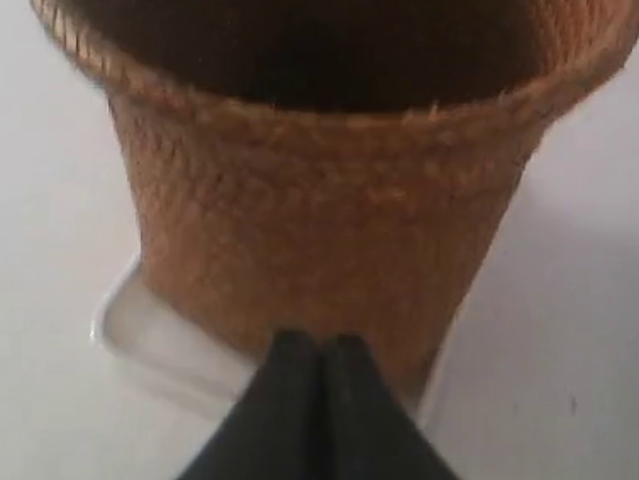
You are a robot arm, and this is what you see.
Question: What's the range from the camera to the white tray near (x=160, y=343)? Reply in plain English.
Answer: The camera is separated from the white tray near (x=160, y=343) by 0.49 m.

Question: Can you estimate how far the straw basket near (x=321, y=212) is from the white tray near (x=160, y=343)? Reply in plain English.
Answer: From the white tray near (x=160, y=343) to the straw basket near (x=321, y=212) it is 0.20 m.

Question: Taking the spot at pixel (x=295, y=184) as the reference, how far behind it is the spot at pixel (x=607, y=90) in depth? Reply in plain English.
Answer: The spot at pixel (x=607, y=90) is more remote from the camera than the spot at pixel (x=295, y=184) by 0.35 m.

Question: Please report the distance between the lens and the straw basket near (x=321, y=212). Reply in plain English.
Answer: The image puts the straw basket near (x=321, y=212) at a depth of 0.33 m.

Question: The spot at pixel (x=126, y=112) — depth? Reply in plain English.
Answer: The depth of the spot at pixel (x=126, y=112) is 0.34 m.

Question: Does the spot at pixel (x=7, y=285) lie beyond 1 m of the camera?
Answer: no

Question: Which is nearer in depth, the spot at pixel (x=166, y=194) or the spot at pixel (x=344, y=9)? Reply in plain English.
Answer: Between the spot at pixel (x=344, y=9) and the spot at pixel (x=166, y=194), the nearer to the camera turns out to be the spot at pixel (x=166, y=194).

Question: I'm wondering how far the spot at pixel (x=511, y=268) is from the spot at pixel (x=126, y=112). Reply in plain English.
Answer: The spot at pixel (x=126, y=112) and the spot at pixel (x=511, y=268) sit about 0.29 m from each other.

